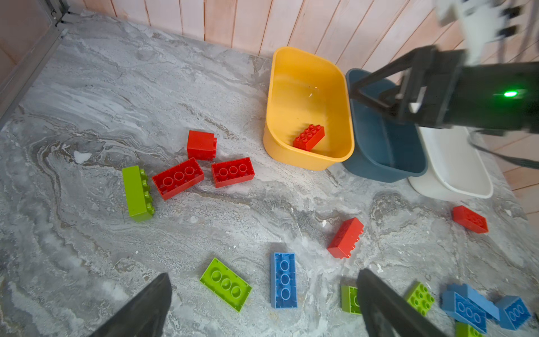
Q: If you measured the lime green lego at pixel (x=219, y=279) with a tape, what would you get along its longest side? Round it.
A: 6 centimeters.
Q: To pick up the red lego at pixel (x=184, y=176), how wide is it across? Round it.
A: 4 centimeters.
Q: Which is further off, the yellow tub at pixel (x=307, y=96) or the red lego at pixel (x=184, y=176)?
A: The yellow tub.
